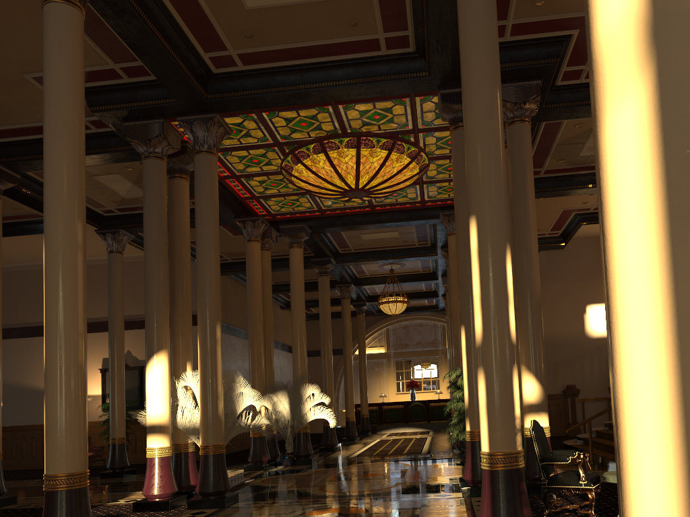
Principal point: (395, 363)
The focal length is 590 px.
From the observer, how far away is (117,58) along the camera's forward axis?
787cm

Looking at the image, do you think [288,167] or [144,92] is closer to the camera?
[144,92]

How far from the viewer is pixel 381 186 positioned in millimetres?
11609

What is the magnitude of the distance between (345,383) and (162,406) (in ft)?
43.1

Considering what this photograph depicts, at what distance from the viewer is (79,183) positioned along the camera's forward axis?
5.52 m

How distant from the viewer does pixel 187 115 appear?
28.9ft

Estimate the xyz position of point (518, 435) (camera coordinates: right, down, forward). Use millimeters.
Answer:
(1083, 617, 4939)

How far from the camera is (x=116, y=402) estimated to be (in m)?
13.8

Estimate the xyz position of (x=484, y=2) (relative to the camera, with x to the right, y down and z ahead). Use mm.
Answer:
(778, -3167, 5143)

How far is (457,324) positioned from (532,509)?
7474 millimetres

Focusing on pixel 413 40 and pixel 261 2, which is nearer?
pixel 261 2

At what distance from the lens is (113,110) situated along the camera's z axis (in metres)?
8.61

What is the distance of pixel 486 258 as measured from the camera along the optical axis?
5.00m

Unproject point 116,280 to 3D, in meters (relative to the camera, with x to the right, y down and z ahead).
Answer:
(-6.59, -1.97, 14.01)

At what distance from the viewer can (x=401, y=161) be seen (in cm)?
1099

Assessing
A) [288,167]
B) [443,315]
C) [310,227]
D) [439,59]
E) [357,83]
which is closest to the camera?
[439,59]

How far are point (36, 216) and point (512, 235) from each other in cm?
1124

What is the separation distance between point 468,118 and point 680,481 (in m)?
4.85

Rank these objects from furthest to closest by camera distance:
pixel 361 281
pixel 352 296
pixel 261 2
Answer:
pixel 352 296, pixel 361 281, pixel 261 2

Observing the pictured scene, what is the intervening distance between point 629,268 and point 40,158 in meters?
11.7

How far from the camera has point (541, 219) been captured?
53.2 feet

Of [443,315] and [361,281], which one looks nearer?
[361,281]

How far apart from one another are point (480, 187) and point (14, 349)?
17.9 meters
